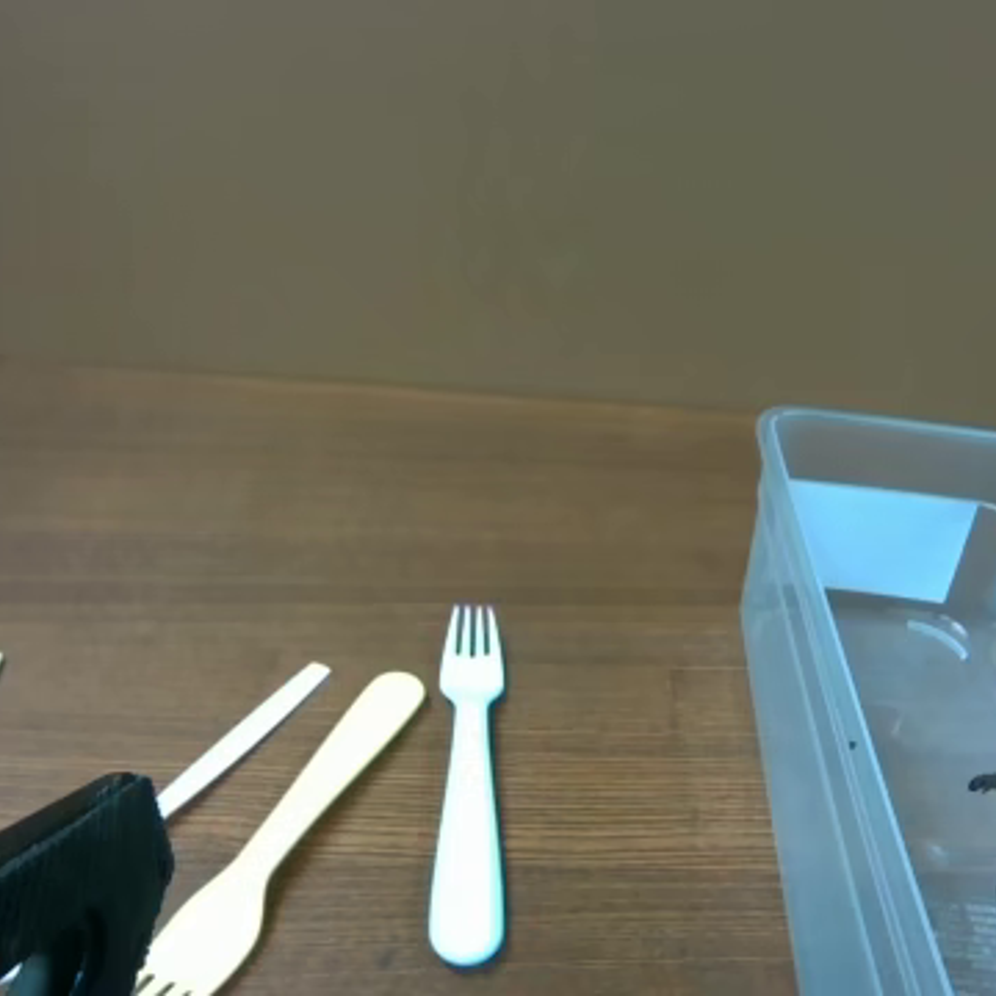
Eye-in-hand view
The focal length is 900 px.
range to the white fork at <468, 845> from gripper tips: 22 cm
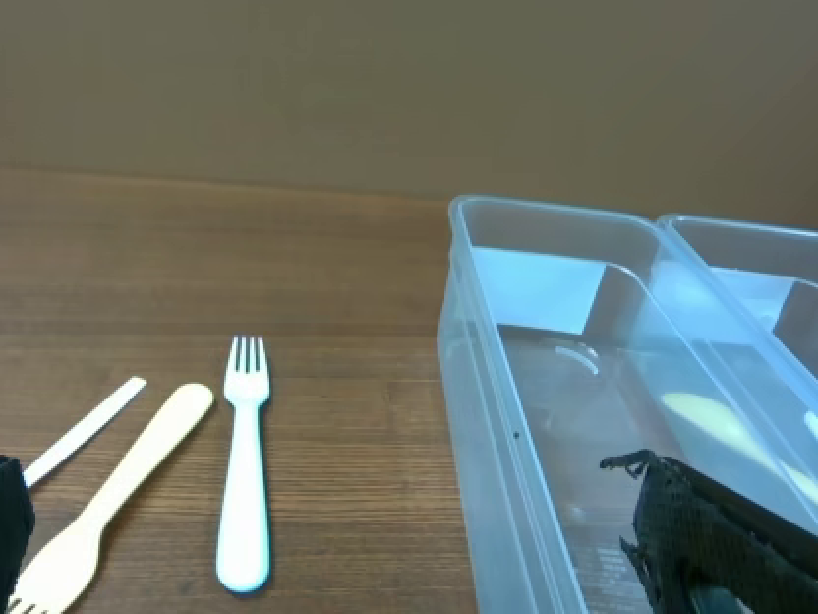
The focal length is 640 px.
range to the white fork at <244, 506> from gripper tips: 22 cm
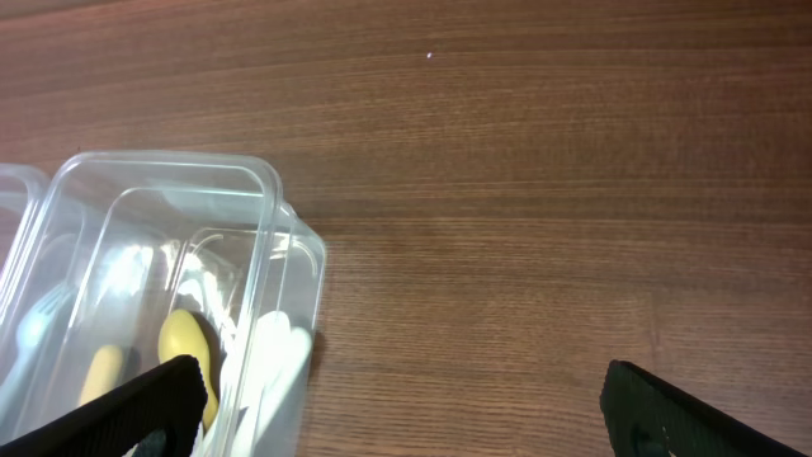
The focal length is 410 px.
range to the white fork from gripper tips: 33 cm
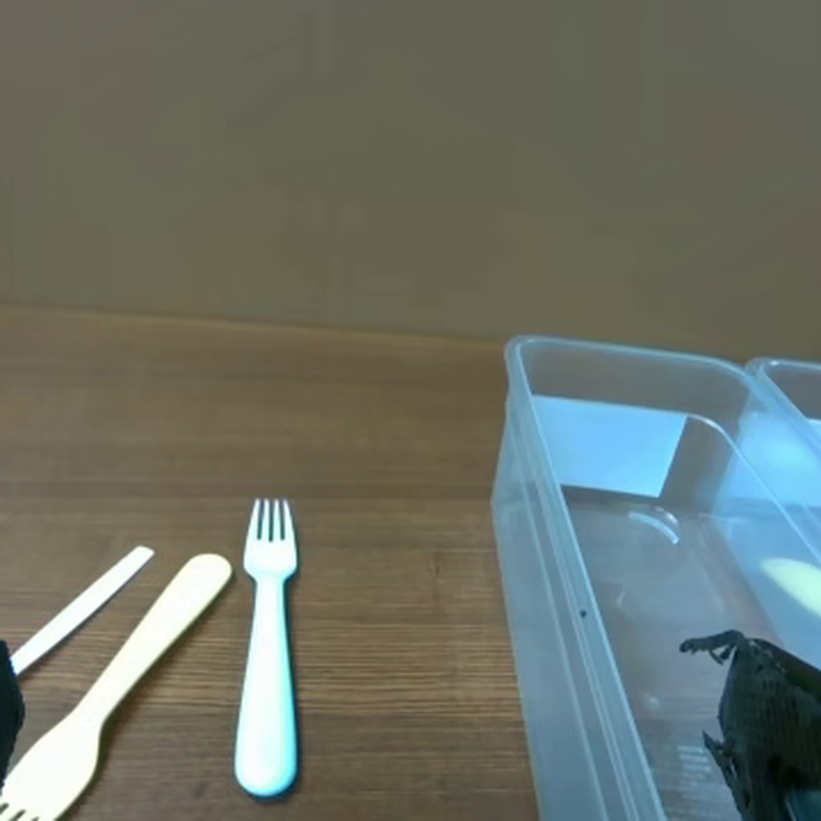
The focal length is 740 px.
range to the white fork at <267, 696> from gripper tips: 22 cm
